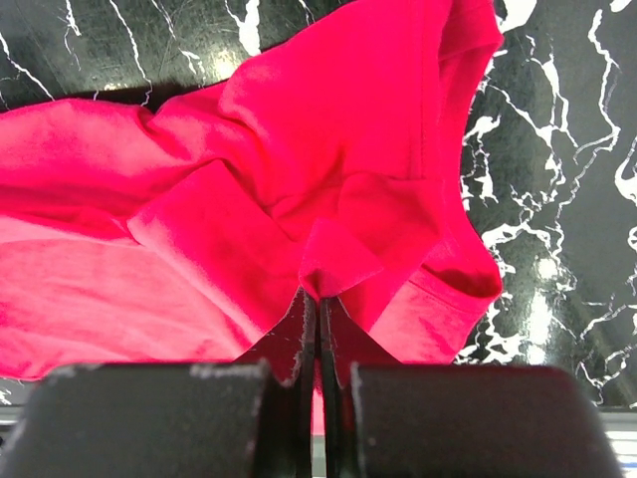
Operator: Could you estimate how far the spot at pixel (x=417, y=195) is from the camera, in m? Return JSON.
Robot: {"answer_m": 0.206}
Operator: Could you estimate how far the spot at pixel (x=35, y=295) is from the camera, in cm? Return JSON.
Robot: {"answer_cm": 35.8}
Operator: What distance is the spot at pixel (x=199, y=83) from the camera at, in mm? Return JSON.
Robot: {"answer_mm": 224}
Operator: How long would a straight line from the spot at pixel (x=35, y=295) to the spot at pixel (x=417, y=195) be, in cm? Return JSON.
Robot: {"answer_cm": 35.9}
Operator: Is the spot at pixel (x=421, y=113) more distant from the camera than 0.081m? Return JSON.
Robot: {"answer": true}
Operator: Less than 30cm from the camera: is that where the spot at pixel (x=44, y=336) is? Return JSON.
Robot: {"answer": false}
